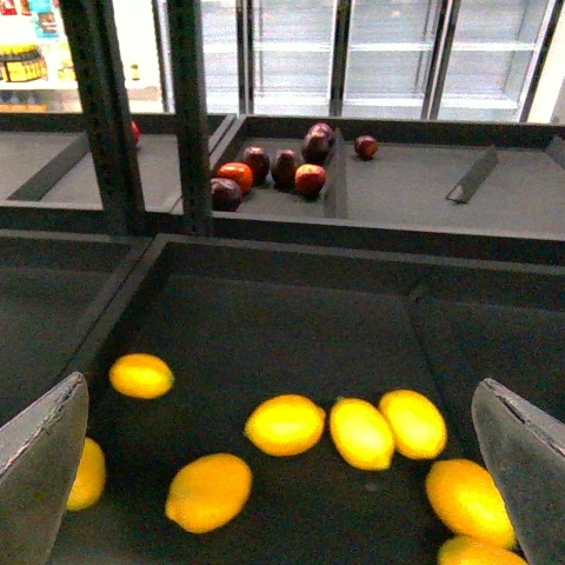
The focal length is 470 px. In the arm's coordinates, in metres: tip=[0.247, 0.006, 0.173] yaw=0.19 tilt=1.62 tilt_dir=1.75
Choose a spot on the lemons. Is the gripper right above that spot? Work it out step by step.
Lemons: pixel (285, 425)
Where the gripper would land: below the picture
Offset right in the picture: about 0.031 m
Offset up in the picture: about 0.311 m
Picture right, in the arm's axes = (cos(yaw), sin(yaw)) = (cos(0.19), sin(0.19)) = (0.982, 0.189)
Picture up, in the arm's axes = (-sin(yaw), cos(yaw)) = (-0.189, 0.982)
Move = offset right * picture right + offset up * picture up = 0.031 * (0.982, 0.189) + 0.311 * (-0.189, 0.982) = (-0.028, 0.311) m
Target = tip + move = (0.247, 0.006) + (-0.028, 0.311) = (0.219, 0.317) m
Length of the move = sqrt((-0.028)^2 + 0.311^2) = 0.312 m
Lined up (within 0.02 m)? 0.312 >= 0.02, so no
